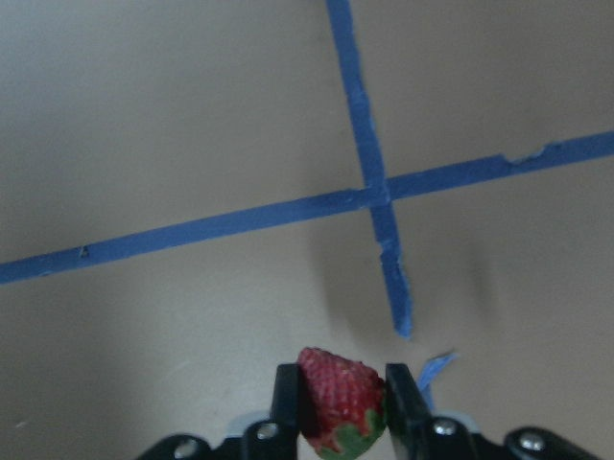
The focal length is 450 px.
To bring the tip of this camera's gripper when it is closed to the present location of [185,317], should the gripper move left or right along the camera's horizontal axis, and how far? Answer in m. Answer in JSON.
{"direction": "left", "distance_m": 0.067}

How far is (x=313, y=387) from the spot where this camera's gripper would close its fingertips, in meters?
0.022

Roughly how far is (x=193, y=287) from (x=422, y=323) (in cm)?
10.1

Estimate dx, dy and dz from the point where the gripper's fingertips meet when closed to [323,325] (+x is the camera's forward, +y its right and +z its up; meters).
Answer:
(0.033, -0.006, 0.017)

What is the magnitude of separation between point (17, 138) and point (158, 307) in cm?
10.4

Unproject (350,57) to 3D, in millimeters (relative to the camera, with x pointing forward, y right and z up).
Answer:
(190, 18, 74)

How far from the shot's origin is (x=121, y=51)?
0.202m

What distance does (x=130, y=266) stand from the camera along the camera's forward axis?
0.203 meters

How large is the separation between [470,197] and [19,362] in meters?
0.220

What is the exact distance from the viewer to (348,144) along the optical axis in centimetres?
19.1

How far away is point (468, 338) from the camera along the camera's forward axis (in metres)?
0.187

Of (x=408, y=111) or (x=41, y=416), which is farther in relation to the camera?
(x=41, y=416)

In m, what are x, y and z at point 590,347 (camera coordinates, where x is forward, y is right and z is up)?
(0.182, 0.115, -0.048)

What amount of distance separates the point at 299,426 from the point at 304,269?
69mm

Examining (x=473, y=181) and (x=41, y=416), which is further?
(x=41, y=416)

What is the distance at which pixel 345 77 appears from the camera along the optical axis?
19.0cm

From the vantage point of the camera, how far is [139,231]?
0.202 meters

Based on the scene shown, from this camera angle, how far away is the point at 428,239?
18.8cm

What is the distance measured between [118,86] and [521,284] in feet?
0.643

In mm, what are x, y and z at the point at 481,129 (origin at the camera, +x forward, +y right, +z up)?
(185, 72, 42)

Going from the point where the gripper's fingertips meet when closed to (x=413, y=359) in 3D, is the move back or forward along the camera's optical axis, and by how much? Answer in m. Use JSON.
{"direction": "forward", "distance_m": 0.028}

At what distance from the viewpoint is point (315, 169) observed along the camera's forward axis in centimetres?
19.3

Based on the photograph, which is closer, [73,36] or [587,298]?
[587,298]

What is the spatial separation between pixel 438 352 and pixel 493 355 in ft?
0.073

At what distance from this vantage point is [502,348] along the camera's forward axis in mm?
185
